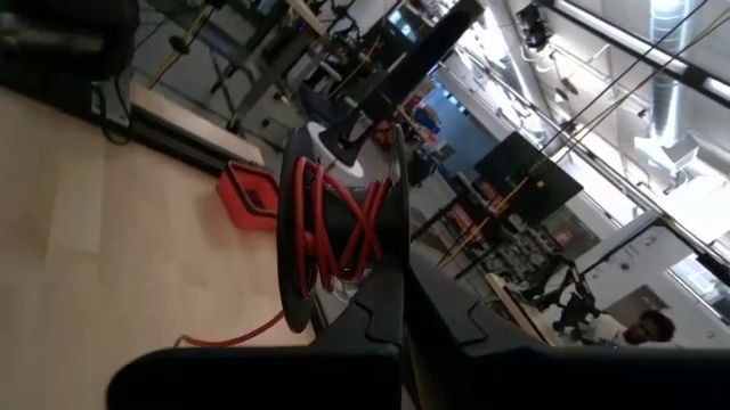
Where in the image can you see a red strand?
(230,341)

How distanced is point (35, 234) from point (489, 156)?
9.309ft

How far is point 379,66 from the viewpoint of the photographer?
3.55 m

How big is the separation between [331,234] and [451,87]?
5.54 m

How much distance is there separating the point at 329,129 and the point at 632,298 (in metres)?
3.61

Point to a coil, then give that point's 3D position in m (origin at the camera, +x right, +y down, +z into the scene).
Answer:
(332, 222), at (-0.011, 0.005, 0.114)

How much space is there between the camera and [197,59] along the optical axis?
10.074 ft

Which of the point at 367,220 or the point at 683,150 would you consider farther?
the point at 683,150

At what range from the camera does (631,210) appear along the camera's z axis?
4.10m

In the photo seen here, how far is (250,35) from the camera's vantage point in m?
2.88

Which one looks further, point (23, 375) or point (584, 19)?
point (584, 19)

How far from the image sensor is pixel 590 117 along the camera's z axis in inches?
170.60

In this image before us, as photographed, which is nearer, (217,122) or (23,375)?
(23,375)

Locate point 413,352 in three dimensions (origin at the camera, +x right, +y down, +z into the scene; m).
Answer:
(0.011, 0.035, 0.089)

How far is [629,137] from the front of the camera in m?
4.07

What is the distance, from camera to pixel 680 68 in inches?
84.70

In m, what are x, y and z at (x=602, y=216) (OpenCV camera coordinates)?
(2.672, 0.113, 4.183)

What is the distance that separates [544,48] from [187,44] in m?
4.62

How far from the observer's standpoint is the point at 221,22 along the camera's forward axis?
284.4 centimetres
